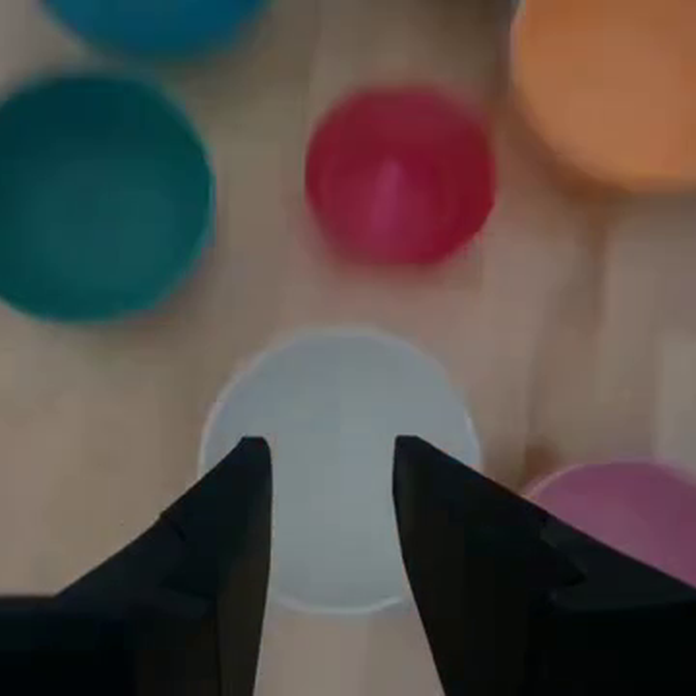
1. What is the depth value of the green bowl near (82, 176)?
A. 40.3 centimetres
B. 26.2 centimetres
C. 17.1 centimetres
A
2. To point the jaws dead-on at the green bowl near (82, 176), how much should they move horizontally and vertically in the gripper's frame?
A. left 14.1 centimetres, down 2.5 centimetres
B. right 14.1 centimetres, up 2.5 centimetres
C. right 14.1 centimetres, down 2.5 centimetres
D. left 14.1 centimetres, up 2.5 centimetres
D
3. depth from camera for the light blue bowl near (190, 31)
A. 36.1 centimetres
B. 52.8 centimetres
A
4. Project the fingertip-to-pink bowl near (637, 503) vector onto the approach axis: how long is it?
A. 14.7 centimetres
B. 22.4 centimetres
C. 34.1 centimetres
B
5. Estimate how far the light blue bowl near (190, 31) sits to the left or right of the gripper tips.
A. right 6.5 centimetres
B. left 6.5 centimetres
B
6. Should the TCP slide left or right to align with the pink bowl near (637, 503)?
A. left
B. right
B
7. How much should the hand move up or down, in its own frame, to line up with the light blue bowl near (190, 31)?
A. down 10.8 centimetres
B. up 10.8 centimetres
B
